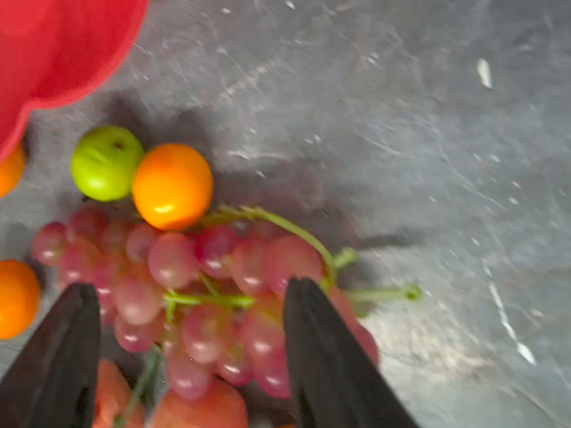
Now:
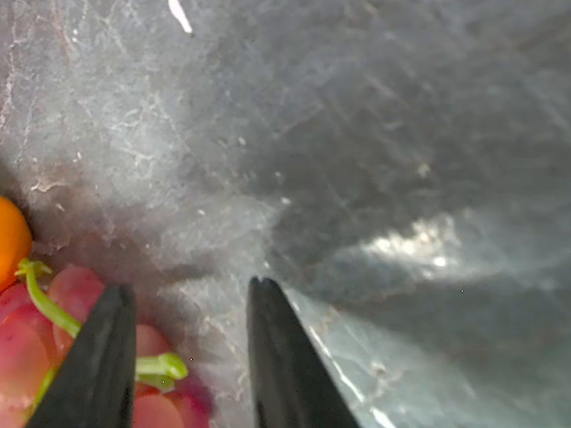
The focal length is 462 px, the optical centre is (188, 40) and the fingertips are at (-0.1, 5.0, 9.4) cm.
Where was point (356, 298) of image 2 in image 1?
[542, 268]
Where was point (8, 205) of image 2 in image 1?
[203, 160]
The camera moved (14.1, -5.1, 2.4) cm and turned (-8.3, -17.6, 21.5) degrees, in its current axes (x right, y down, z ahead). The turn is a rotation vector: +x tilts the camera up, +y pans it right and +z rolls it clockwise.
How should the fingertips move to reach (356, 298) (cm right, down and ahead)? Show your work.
In image 1: (542, 268)
Lens distortion: small
Without the rotation = (542, 268) rotated by (8.3, 17.6, -21.5) degrees = (897, 40)
Parallax in x = 897 - 356 = 541 px
Pixels from centre = 897 - 188 = 709 px
Depth = (focal length * move right - pixels from centre * move ahead) / parallax = (462 * 14.1 - 709 * 2.4) / 541 = (6514.2 - 1701.6) / 541 = 4812.6 / 541 = 8.9 cm
Right of the camera ≈ 3.2 cm
Down from the camera ≈ 4.7 cm
Offset = (right, down, depth) - fingertips = (3.2, 4.7, 8.9) - (-0.1, 5.0, 9.4) = (3.3, -0.3, -0.5) cm
If I closed now, would that point be between the fingertips? maybe
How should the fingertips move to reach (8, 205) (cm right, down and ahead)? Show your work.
In image 1: (203, 160)
Lens distortion: small
Without the rotation = (203, 160) rotated by (8.3, 17.6, -21.5) degrees = (379, 56)
Parallax in x = 379 - 8 = 371 px
Pixels from centre = 379 - 188 = 191 px
Depth = (focal length * move right - pixels from centre * move ahead) / parallax = (462 * 14.1 - 191 * 2.4) / 371 = (6514.2 - 458.4) / 371 = 6055.8 / 371 = 16.3 cm
Right of the camera ≈ -6.4 cm
Down from the camera ≈ 5.5 cm
Offset = (right, down, depth) - fingertips = (-6.4, 5.5, 16.3) - (-0.1, 5.0, 9.4) = (-6.3, 0.5, 6.9) cm
If I closed now, would that point be between the fingertips? no
